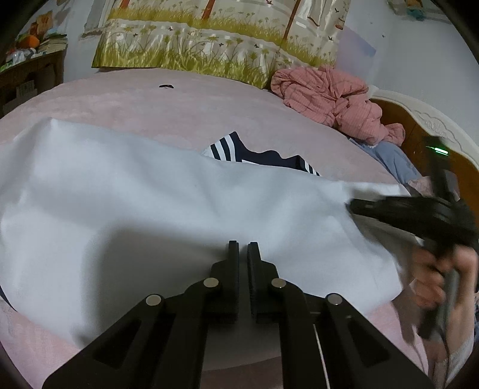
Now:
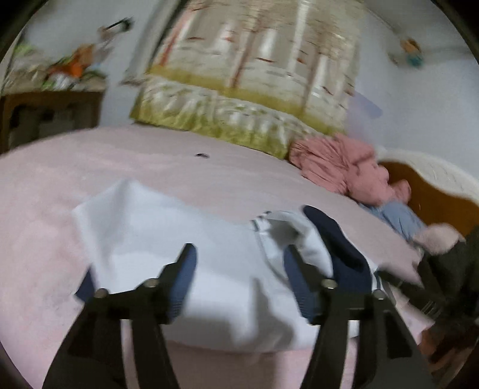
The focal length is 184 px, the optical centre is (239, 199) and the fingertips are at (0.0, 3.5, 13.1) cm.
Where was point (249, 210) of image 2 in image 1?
[214, 135]
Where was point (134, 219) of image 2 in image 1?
[38, 166]
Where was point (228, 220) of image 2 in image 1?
[182, 148]
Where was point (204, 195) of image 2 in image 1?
[157, 123]
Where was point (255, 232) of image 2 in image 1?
[216, 160]
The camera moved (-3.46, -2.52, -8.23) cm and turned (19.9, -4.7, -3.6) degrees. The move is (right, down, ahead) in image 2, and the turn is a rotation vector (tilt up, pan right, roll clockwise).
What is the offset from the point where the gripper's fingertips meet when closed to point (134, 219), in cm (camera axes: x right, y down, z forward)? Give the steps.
In image 1: (38, 166)
Lens distortion: too large to triangulate
Depth ≈ 16.8 cm
Right of the camera ≈ -10.9 cm
Down from the camera ≈ 2.1 cm
From the fingertips = (right, down, depth) − fingertips = (-10.9, 2.1, 16.8) − (0.0, 3.5, 13.1) = (-10.9, -1.4, 3.7) cm
Between the fingers? no
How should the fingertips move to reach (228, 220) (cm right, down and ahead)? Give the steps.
In image 1: (182, 148)
Lens distortion: too large to triangulate
Depth ≈ 32.1 cm
Right of the camera = (x − centre x) × depth / focal length = (228 − 239) × 32.1 / 184 = -1.9 cm
Down from the camera = (y − centre y) × depth / focal length = (220 − 199) × 32.1 / 184 = 3.7 cm
From the fingertips = (right, down, depth) − fingertips = (-1.9, 3.7, 32.1) − (0.0, 3.5, 13.1) = (-1.9, 0.2, 19.0) cm
Between the fingers? no
